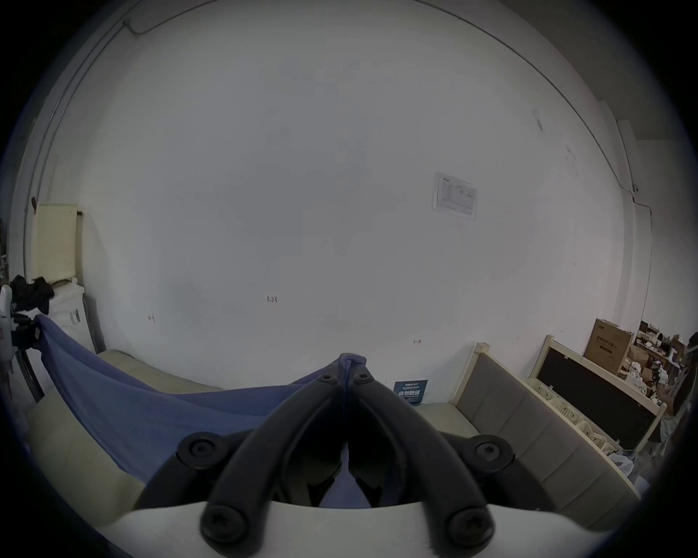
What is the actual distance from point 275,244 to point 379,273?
0.393 metres

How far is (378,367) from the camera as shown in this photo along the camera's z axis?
0.837 meters

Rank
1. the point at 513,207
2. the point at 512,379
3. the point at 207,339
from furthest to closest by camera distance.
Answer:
1. the point at 513,207
2. the point at 207,339
3. the point at 512,379

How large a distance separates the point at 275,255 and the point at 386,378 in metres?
0.704

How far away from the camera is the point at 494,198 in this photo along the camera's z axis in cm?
76.9

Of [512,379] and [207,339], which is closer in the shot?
[512,379]

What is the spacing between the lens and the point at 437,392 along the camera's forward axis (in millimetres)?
914

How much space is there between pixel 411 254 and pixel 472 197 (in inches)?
15.70

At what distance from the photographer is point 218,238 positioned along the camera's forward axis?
0.665 meters

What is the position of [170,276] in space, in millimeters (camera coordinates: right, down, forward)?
(-755, -14, 658)

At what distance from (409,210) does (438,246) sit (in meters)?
0.184

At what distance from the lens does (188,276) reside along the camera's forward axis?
0.671 m

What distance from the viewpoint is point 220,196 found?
63.7 cm

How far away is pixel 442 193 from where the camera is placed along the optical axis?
0.736 metres

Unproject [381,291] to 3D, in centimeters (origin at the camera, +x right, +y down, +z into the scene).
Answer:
(12.4, 4.4, 77.7)

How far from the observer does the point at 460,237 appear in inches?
30.69

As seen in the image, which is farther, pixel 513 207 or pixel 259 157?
pixel 513 207

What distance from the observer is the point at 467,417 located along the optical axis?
0.719m

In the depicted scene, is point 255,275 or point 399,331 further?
point 399,331

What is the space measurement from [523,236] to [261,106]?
1.378 meters

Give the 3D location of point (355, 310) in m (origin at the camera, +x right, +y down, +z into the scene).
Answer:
(0.025, 0.119, 0.777)

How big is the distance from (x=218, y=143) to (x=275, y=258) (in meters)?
0.539

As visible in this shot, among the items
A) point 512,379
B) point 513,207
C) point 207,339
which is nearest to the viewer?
point 512,379
